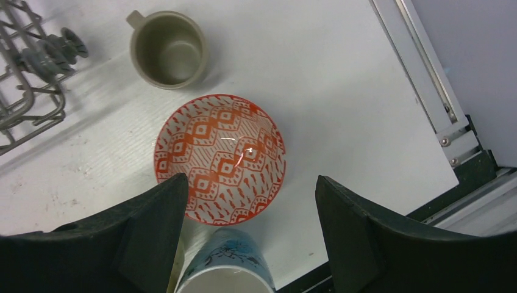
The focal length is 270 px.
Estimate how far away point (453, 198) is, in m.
0.322
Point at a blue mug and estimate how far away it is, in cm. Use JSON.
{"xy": [227, 268], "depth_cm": 19.7}
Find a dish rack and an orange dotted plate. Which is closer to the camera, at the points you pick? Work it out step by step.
Dish rack: at (44, 58), depth: about 19.0 cm
Orange dotted plate: at (219, 141), depth: about 28.0 cm
Compare the depths: 19.0 < 28.0
Closer to the camera: dish rack
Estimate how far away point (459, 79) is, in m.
0.321
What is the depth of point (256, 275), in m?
0.195
